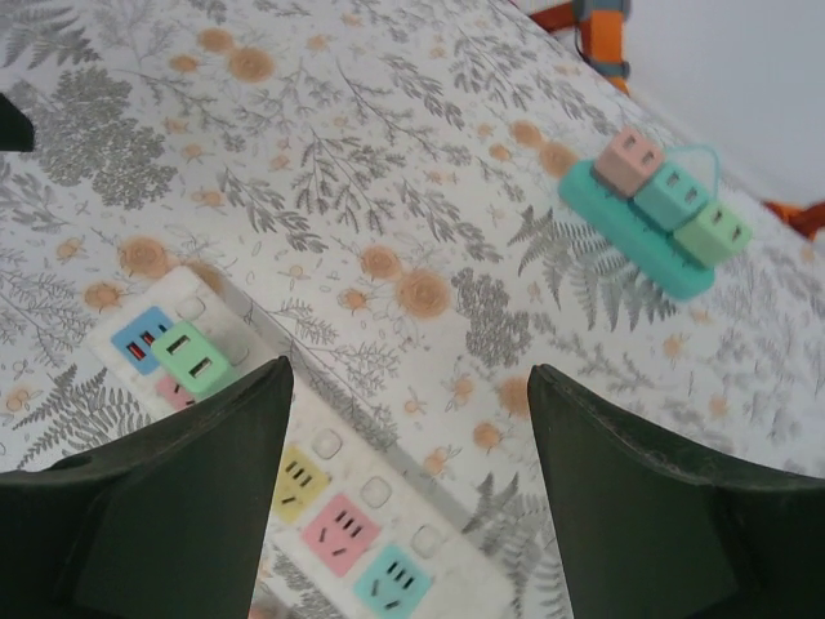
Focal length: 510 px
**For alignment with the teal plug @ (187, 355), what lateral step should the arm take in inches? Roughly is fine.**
Left: 5 inches.

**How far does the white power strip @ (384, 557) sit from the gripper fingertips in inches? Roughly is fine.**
8 inches.

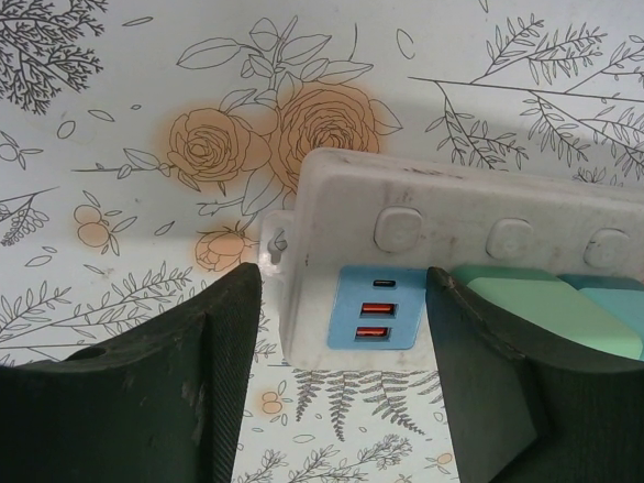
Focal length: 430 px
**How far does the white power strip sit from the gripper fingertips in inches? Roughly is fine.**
1 inch.

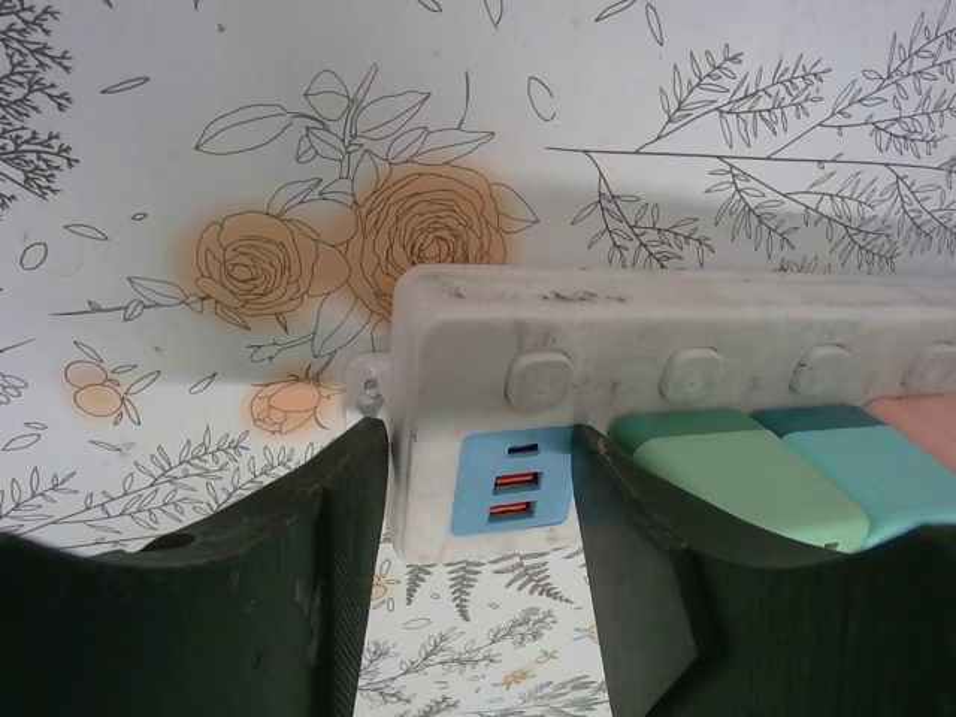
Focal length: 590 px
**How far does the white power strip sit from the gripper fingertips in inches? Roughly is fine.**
1 inch.

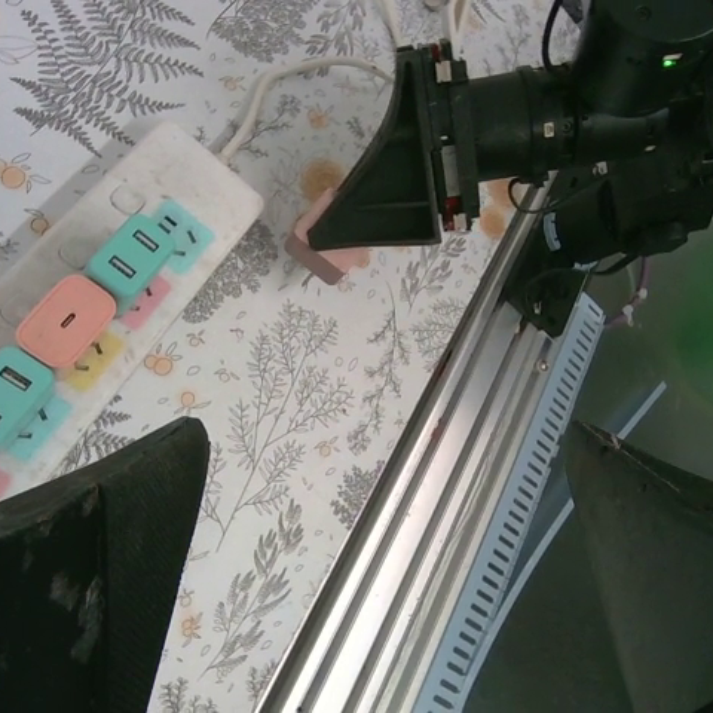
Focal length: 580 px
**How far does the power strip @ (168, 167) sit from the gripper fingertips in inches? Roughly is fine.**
10 inches.

